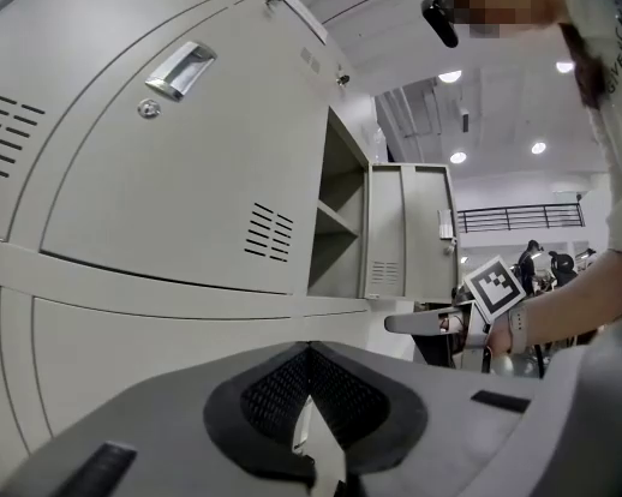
Q1. Point (167, 106) vs point (335, 311), which is nearer the lens?
A1. point (167, 106)

Q2. Which is nearer in depth, point (326, 91) or the shut doors @ (162, 181)?
A2. the shut doors @ (162, 181)

Q3. How far into the scene is point (180, 196), counting from the camera?
A3. 13.8 centimeters

Q4. Distance, point (291, 257) to the shut doors @ (162, 181)?
A4. 17.3 centimeters

Q5. Point (174, 300) — depth?
A5. 12.9 centimeters

Q6. camera to point (291, 257) distance pls
A6. 24.7 centimeters

Q7. If I'm looking through this camera, how far away is point (406, 331)?
A7. 22.3 centimeters

